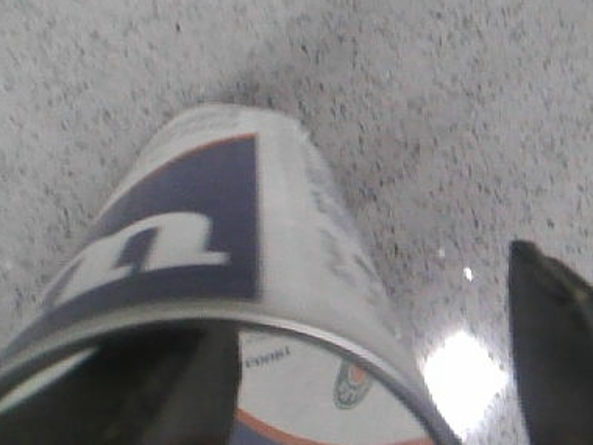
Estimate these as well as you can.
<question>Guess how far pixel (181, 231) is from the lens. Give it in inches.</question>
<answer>4.9 inches</answer>
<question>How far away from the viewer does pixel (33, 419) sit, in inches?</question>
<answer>3.2 inches</answer>
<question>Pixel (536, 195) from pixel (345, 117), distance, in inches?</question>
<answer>3.4 inches</answer>
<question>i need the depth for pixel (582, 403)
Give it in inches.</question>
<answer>3.7 inches</answer>
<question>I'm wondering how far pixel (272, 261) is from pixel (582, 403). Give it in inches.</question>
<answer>1.8 inches</answer>
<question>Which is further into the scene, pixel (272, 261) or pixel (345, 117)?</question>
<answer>pixel (345, 117)</answer>
